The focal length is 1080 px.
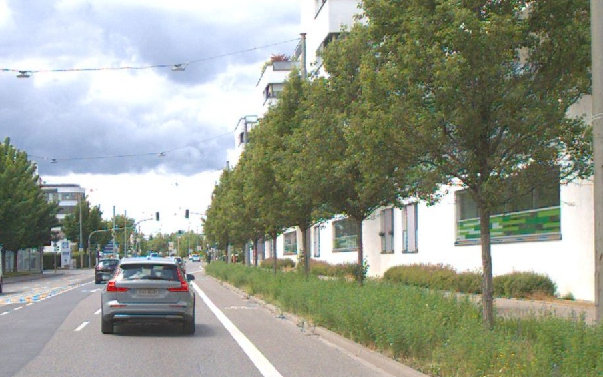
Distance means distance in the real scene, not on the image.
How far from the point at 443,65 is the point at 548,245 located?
19.6m

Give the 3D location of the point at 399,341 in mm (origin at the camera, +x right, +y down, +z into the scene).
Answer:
(1395, 2103, 15610)

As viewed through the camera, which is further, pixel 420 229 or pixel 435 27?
pixel 420 229

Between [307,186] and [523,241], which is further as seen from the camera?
[523,241]

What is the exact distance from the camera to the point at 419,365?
14237mm

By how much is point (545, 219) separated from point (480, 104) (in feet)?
64.8

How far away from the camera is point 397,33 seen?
1714 centimetres

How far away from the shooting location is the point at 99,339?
19.6 m

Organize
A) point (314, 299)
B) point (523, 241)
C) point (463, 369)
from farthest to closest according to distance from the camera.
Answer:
point (523, 241) → point (314, 299) → point (463, 369)

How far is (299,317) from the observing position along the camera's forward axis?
995 inches

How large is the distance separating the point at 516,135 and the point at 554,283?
16759 mm

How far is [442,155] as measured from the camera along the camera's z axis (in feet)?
56.2

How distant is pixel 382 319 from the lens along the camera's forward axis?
1616 centimetres

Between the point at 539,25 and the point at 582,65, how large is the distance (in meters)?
1.21

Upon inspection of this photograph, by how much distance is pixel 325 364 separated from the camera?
15.6 meters

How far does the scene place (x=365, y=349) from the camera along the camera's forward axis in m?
16.8

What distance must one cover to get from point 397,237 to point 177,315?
37.5 m

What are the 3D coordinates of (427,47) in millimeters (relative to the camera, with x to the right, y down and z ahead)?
(1829, -1964, 16229)

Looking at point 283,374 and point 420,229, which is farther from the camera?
point 420,229

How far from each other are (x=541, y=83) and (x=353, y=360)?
16.5 ft

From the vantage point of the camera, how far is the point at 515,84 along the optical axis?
1704cm

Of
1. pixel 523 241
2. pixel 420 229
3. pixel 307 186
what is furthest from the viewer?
pixel 420 229

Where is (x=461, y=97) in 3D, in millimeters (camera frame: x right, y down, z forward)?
(2461, -1332, 17143)
